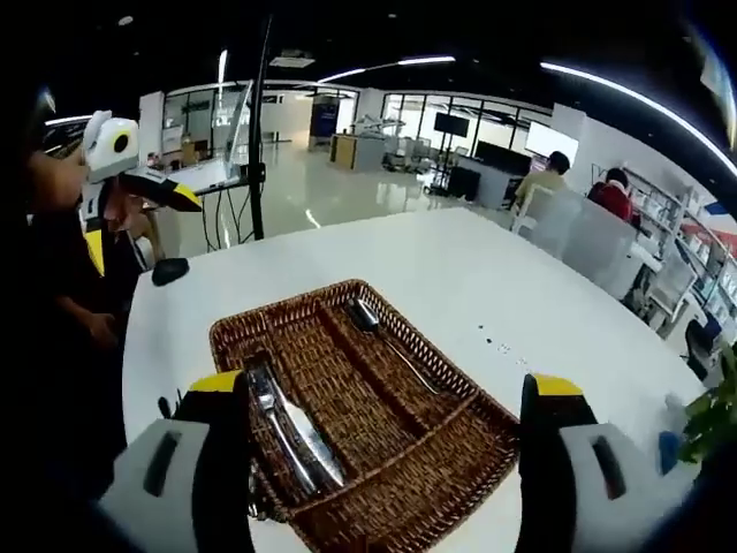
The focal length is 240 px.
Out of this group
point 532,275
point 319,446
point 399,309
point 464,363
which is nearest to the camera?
point 319,446

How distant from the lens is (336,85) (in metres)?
5.410

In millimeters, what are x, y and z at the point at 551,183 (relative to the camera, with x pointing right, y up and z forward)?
(1405, 695, 1568)

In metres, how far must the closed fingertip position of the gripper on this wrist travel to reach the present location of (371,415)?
0.169

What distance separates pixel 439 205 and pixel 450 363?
12.402ft

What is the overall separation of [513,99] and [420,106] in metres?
2.357

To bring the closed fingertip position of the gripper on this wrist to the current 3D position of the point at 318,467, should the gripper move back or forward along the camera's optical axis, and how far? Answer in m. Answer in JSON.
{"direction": "forward", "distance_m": 0.056}

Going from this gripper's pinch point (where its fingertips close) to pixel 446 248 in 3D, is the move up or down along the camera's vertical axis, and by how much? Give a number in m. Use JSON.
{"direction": "up", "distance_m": 0.108}

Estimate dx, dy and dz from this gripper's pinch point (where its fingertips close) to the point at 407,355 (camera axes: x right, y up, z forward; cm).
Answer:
(2.5, -7.0, 20.1)

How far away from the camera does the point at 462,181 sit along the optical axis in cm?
411.4

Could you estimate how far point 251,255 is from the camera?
50.1 cm

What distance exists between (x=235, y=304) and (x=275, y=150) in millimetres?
7001

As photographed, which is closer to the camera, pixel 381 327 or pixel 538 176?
pixel 381 327

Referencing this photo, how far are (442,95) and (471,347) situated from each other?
6424 millimetres

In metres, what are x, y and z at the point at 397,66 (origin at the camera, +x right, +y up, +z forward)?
(0.378, 4.655, 4.176)

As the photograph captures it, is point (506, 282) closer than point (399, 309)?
No

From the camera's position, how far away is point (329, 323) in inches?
13.78

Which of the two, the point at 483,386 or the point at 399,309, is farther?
the point at 399,309

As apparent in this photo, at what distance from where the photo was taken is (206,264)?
44.5cm

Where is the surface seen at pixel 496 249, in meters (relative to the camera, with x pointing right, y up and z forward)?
(0.363, 0.057, 0.702)

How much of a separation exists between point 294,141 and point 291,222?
182.61 inches

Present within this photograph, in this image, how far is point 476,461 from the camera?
19.9 centimetres

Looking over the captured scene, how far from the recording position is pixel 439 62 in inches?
139.68

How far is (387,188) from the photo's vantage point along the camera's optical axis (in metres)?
4.118

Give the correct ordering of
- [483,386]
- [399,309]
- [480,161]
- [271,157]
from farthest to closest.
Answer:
[271,157]
[480,161]
[399,309]
[483,386]

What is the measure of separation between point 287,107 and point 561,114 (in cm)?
670.7

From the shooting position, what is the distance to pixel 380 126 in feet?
16.245
